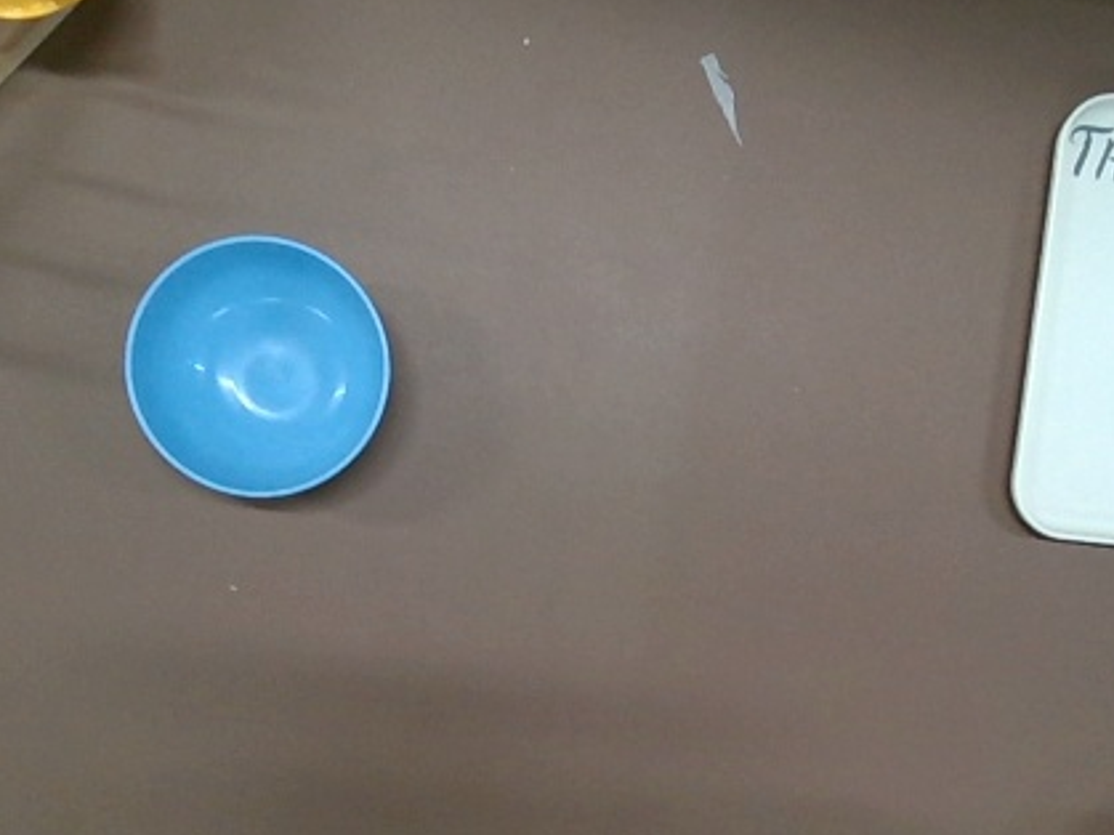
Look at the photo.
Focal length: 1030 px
the blue bowl z-depth: 22.2 inches.
the blue bowl measured width: 5.3 inches.
